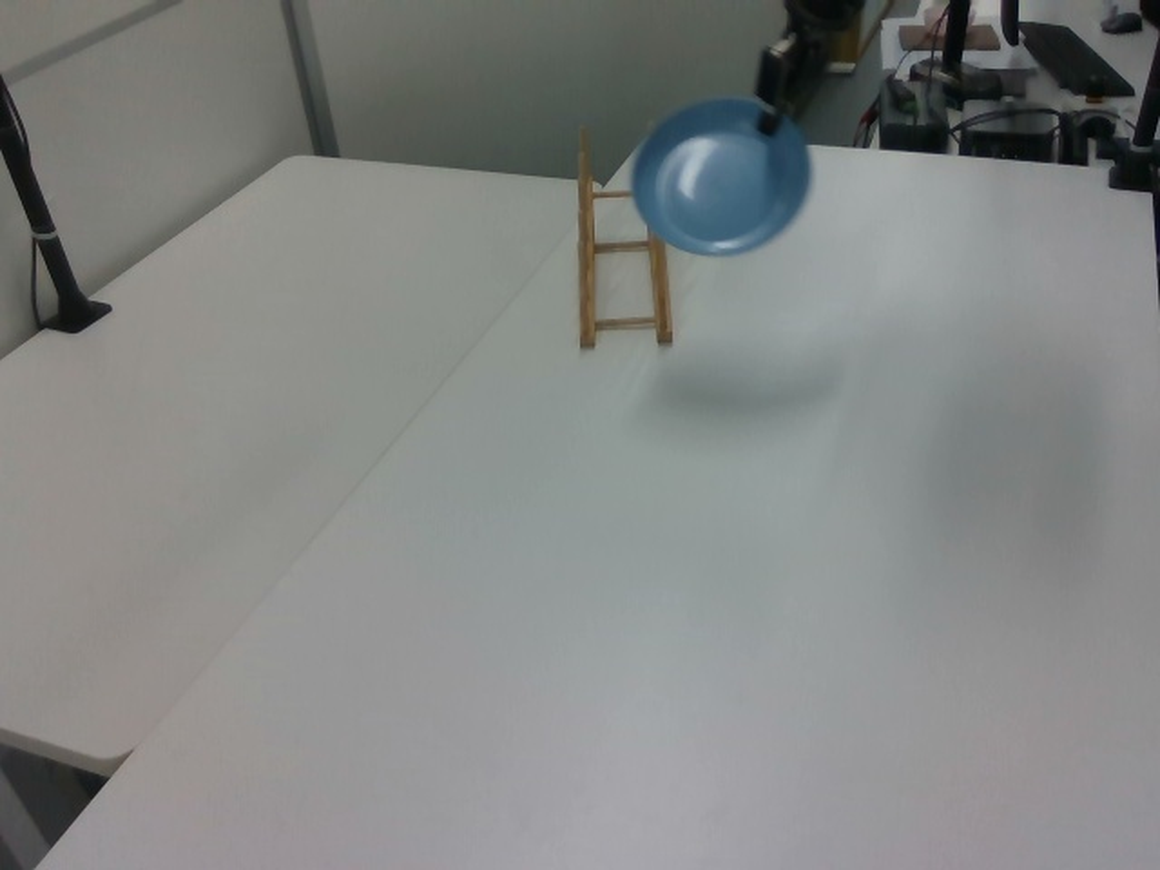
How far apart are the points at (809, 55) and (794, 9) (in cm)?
5.0
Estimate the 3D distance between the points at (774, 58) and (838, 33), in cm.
7.2
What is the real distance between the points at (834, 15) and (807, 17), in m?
0.027
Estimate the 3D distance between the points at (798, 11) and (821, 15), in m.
0.025
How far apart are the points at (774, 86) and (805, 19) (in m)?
0.072
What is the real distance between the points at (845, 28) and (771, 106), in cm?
11.1
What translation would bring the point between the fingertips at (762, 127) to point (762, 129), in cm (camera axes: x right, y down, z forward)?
-0.2, 0.5, -0.9
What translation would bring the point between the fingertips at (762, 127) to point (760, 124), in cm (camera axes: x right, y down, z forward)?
-0.5, 0.1, -1.7
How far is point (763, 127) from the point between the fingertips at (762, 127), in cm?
1.8
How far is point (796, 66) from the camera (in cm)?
118.1
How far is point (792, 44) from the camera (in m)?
1.152
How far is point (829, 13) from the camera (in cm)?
113.3
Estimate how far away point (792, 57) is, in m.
1.166
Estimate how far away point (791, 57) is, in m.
1.166
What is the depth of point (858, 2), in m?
1.138
